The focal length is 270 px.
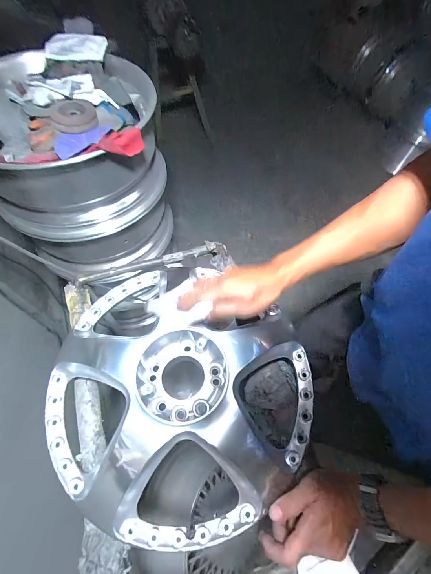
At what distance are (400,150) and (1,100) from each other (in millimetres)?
1888

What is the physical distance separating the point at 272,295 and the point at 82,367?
1.034 feet

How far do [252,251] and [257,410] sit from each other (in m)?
1.049

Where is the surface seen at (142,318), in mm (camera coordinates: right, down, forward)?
(-139, 61, 523)

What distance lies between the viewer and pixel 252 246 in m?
1.429

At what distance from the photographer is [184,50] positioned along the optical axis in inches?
45.06

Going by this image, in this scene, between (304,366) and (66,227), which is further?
(66,227)

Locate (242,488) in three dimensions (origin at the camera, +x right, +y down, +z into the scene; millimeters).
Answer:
(37, 277, 375)

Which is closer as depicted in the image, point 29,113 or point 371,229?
point 371,229

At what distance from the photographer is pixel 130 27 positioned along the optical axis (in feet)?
3.611

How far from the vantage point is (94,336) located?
0.462 metres

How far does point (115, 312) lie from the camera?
1.655ft

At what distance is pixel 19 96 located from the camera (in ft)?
2.025

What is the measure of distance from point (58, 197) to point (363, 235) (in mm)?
619

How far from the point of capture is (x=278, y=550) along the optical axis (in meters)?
0.334

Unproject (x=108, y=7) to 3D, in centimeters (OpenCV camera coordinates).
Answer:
(-39.9, -103.9, 101.6)

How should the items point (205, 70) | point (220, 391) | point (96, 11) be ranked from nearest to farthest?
point (220, 391), point (96, 11), point (205, 70)

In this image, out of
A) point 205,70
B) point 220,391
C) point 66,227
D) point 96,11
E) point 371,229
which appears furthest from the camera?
point 205,70

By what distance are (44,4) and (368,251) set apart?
1.540 meters

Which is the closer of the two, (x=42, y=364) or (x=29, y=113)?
(x=29, y=113)

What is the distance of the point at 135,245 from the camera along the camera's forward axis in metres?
0.853

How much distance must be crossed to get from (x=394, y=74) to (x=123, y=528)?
2337 mm

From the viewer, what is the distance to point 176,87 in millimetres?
1416
